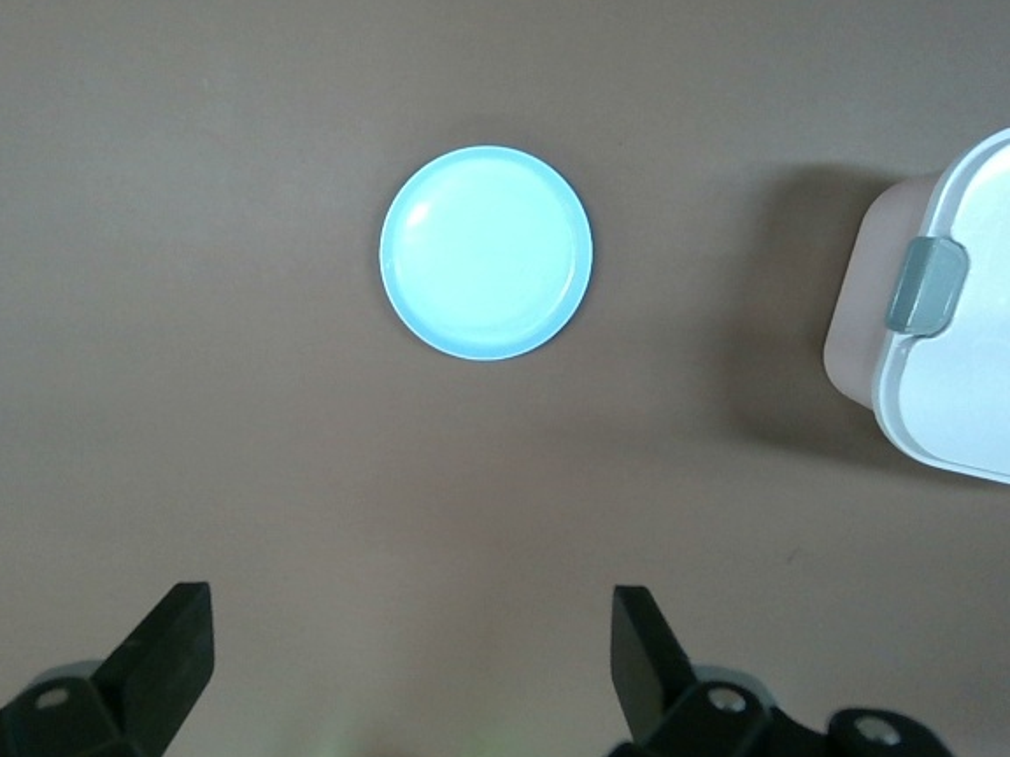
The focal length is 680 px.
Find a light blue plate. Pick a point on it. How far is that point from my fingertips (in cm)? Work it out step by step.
Where the fingertips would meet: pixel (411, 623), depth ≈ 16.4 cm
Light blue plate: pixel (486, 253), depth ≈ 60.6 cm
Forward = object depth − fingertip depth = 60.6 − 16.4 = 44.2 cm
Right of the fingertips ≈ 3.9 cm
Down from the fingertips ≈ -16.3 cm
Total distance = √(forward² + right² + down²) = √(44.2² + 3.9² + (-16.3)²) = 47.3 cm
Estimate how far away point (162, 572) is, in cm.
68.5
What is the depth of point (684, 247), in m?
0.605
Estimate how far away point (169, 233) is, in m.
0.624
